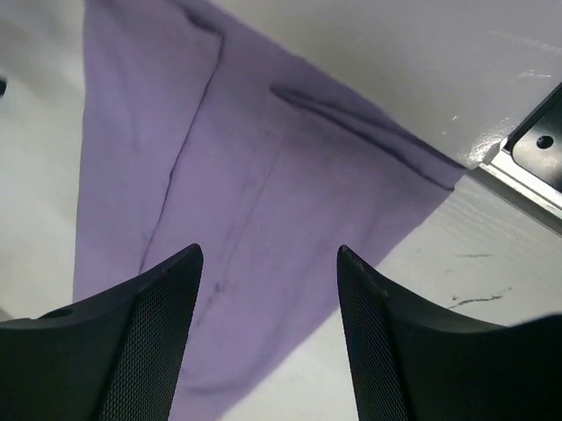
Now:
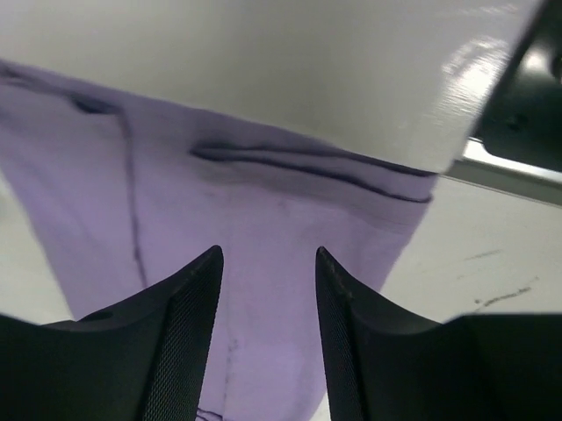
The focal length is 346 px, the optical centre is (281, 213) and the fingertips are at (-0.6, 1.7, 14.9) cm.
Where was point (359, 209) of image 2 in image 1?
[392, 182]
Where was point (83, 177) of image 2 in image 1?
[160, 85]
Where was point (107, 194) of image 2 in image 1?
[174, 107]
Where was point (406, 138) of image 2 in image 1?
[453, 129]
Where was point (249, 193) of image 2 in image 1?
[303, 142]
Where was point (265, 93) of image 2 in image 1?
[357, 58]
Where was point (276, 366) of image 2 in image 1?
[253, 318]
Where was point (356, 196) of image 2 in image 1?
[394, 170]
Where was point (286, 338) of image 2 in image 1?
[275, 292]
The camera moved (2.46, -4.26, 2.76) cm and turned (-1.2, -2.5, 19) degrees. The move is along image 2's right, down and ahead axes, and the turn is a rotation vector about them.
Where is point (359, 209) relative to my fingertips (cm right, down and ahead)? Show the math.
In image 1: (392, 182)
Lens distortion: small
With the camera's turn undone = (392, 182) rotated by (1.2, 2.5, -19) degrees = (391, 137)
Shift in y = 137 - 209 = -72 px
Pixels from centre = 137 - 213 = -76 px
Depth = (focal length * move down - pixels from centre * move ahead) / shift = (346 * (-4.26) - (-76) * 2.76) / (-72) = (-1473.96 - (-209.76)) / (-72) = -1264.2 / (-72) = 17.6 cm
Right of the camera = (x - centre x) * depth / focal length = (359 - 281) * 17.6 / 346 = 4.0 cm
Down from the camera = (y - centre y) * depth / focal length = (209 - 213) * 17.6 / 346 = -0.2 cm
From the fingertips = (right, down, depth) - fingertips = (4.0, -0.2, 17.6) - (-0.6, 1.7, 14.9) = (4.6, -1.9, 2.7) cm
Between the fingers? no
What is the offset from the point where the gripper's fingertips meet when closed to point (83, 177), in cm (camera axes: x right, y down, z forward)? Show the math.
In image 1: (160, 85)
Lens distortion: small
With the camera's turn undone = (160, 85) rotated by (1.2, 2.5, -19) degrees = (140, 123)
Shift in x = 140 - 83 = 57 px
Pixels from centre = 140 - 281 = -141 px
Depth = (focal length * move right - pixels from centre * move ahead) / shift = (346 * 2.46 - (-141) * 2.76) / 57 = (851.16 - (-389.16)) / 57 = 1240.32 / 57 = 21.8 cm
Right of the camera = (x - centre x) * depth / focal length = (83 - 281) * 21.8 / 346 = -12.5 cm
Down from the camera = (y - centre y) * depth / focal length = (177 - 213) * 21.8 / 346 = -2.3 cm
From the fingertips = (right, down, depth) - fingertips = (-12.5, -2.3, 21.8) - (-0.6, 1.7, 14.9) = (-11.9, -4.0, 6.9) cm
Between the fingers? no
